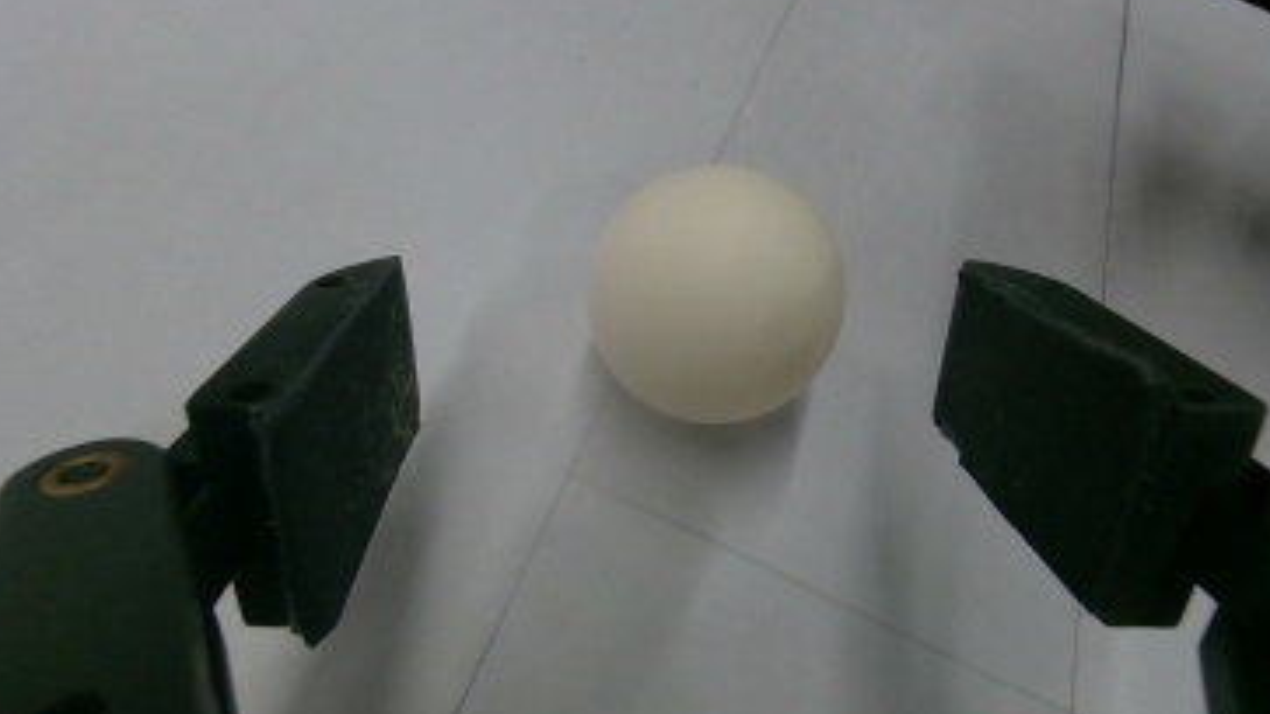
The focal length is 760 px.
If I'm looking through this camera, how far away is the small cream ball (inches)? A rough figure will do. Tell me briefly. Close to 4 in.
